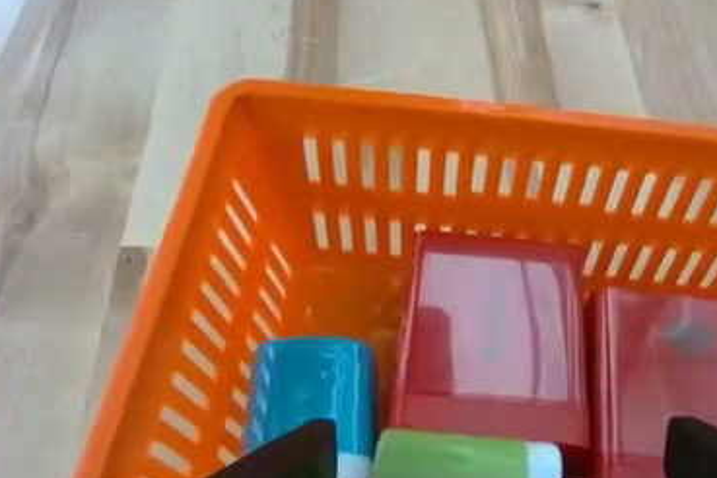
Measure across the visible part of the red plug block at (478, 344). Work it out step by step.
Physical span ≈ 4.2 cm
Endpoints: (403, 334), (582, 358)
Span in the image = √((582 - 403)² + (358 - 334)²) = 181 px
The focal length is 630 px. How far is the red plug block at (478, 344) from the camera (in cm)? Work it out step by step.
Depth = focal length · physical span / span in the image = 630 · 4.2 / 181 = 14.6 cm
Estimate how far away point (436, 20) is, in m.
0.246
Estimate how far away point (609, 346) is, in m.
0.151
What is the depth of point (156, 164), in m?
0.205
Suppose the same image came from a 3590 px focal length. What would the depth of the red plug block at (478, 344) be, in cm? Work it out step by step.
Depth = focal length · physical span / span in the image = 3590 · 4.2 / 181 = 83.3 cm
